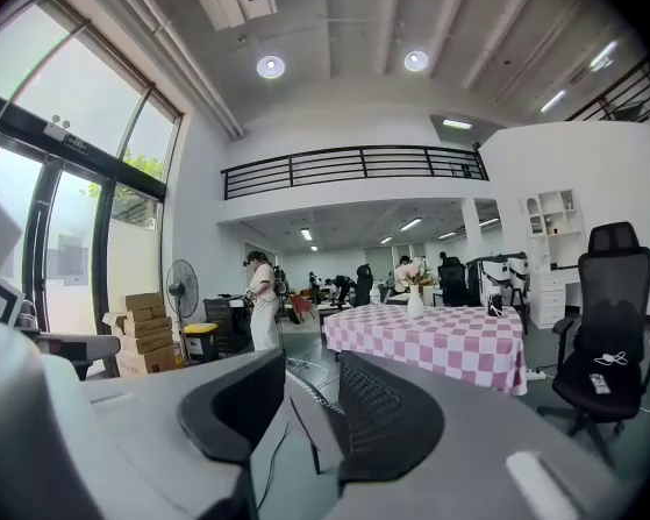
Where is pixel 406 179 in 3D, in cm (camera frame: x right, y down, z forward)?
(163.8, -160.3, 322.5)

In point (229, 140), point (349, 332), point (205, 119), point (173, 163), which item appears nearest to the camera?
point (349, 332)

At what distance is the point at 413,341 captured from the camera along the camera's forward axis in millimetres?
779

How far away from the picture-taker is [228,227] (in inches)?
148.46

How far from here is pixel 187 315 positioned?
193.4 centimetres

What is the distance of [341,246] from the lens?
6730 mm

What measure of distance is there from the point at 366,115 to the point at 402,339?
481.7 cm

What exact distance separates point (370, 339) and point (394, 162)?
3823 millimetres

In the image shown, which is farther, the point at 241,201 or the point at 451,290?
the point at 241,201

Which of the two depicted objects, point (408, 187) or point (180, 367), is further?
point (408, 187)

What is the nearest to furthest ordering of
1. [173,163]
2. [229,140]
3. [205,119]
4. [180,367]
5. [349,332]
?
[349,332] < [180,367] < [173,163] < [205,119] < [229,140]

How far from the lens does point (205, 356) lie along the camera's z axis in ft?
5.475

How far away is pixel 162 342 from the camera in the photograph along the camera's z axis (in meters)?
1.243

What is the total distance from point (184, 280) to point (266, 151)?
330.0 centimetres

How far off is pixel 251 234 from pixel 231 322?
329.1 cm

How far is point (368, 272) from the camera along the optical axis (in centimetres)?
229.9

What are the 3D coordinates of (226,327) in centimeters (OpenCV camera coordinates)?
(-148.3, 101.8, 229.4)

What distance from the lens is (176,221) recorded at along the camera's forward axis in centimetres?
217.1

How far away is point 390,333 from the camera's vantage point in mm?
884

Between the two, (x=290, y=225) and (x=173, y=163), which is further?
(x=290, y=225)

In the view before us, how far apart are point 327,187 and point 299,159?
102.9 cm

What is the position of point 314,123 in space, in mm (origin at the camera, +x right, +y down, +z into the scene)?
(-193, -3240, 3599)

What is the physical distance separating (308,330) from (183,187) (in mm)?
3660
